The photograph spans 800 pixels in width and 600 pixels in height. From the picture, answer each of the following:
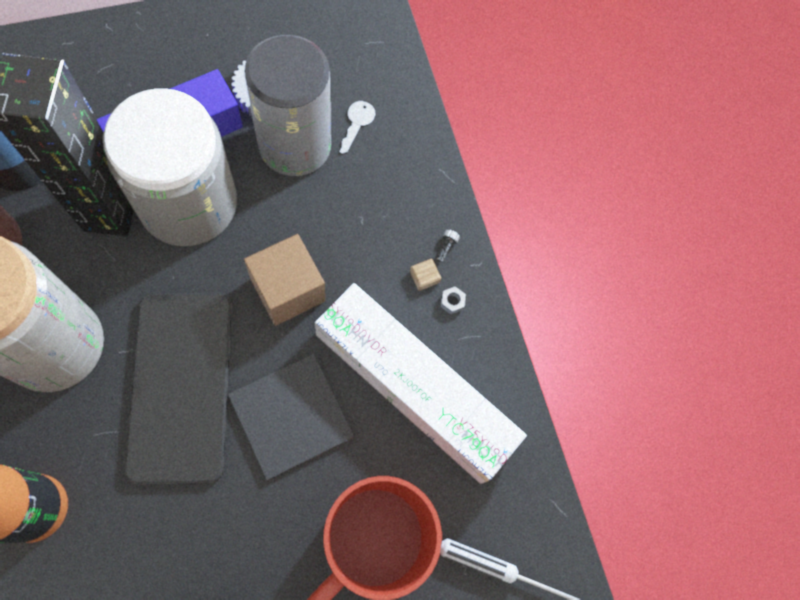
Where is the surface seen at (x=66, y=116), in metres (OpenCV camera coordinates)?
(-0.223, -0.123, 0.499)

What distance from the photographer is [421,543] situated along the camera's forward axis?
0.587m

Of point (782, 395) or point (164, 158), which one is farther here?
point (782, 395)

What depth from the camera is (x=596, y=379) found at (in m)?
1.409

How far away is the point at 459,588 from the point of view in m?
0.587

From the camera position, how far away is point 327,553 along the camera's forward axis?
0.491m

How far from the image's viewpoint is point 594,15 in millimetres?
1667

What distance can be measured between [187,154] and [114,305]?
0.164 meters

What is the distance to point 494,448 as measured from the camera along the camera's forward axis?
58.2 centimetres

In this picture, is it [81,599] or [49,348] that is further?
[81,599]

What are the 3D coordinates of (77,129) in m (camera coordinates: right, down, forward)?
(-0.224, -0.119, 0.519)

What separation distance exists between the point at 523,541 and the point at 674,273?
3.363 ft

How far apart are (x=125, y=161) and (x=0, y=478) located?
0.233 m

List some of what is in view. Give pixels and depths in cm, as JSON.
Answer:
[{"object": "cube", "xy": [286, 279], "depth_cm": 60.2}, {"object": "box", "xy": [61, 141], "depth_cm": 49.7}]

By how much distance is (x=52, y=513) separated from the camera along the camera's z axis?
1.814ft

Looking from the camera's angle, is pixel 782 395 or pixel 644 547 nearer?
pixel 644 547

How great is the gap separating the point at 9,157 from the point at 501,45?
1.228 metres

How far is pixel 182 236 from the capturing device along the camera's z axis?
2.064ft
